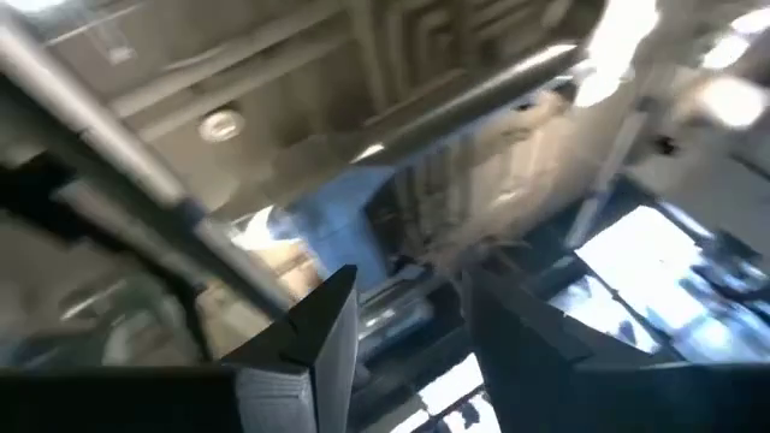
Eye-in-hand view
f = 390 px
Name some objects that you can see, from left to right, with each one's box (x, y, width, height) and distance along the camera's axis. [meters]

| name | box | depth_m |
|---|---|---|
| round ceiling light | [199, 108, 46, 35] | 1.488 |
| metal pole | [345, 0, 44, 113] | 1.501 |
| metal pole | [386, 0, 24, 101] | 1.443 |
| bright window | [419, 354, 65, 61] | 4.088 |
| metal pole | [565, 111, 82, 138] | 3.065 |
| bright window | [576, 207, 131, 125] | 4.011 |
| round ceiling light | [699, 76, 71, 54] | 2.679 |
| round ceiling light | [701, 35, 49, 35] | 2.310 |

